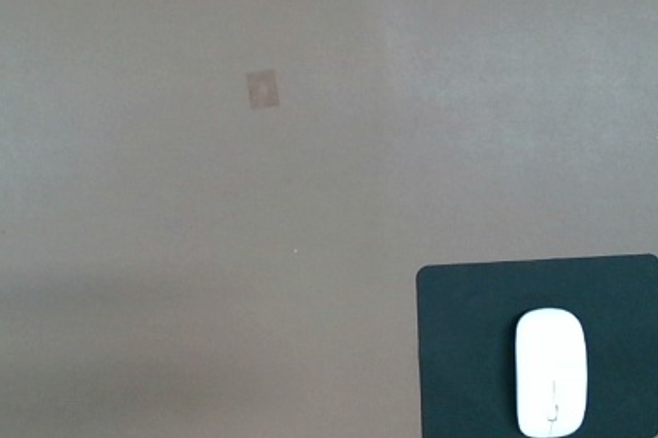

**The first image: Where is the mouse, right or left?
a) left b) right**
b

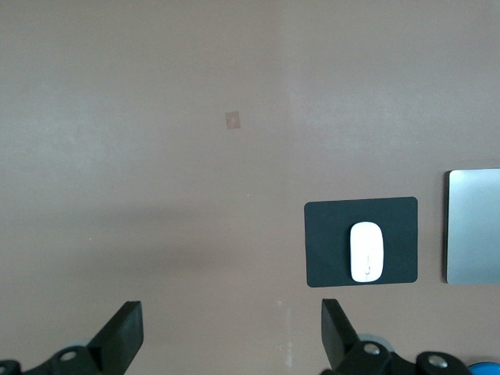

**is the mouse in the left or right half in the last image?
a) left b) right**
b

